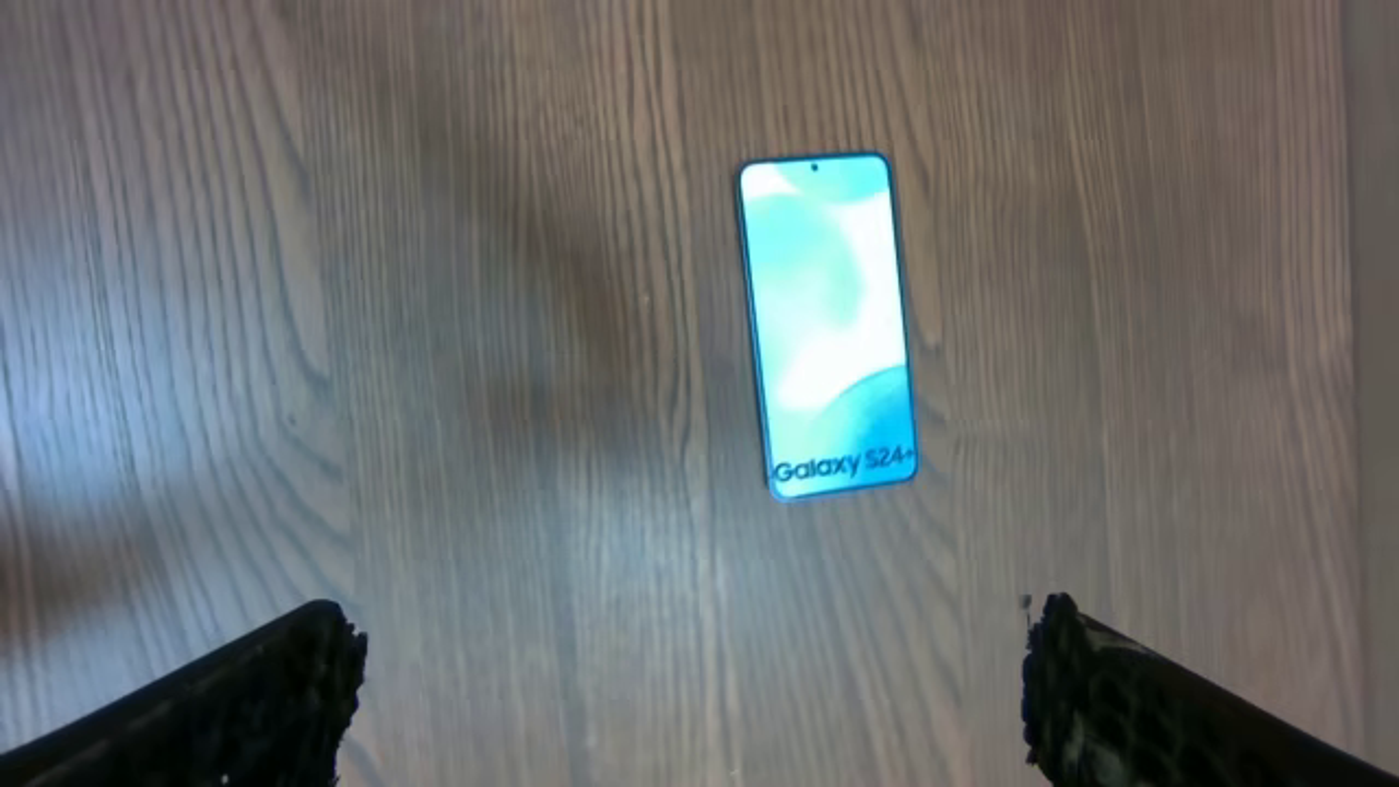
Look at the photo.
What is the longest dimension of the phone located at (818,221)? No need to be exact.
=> Approx. 156 millimeters
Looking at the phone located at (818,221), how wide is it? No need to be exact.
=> Approx. 75 millimeters
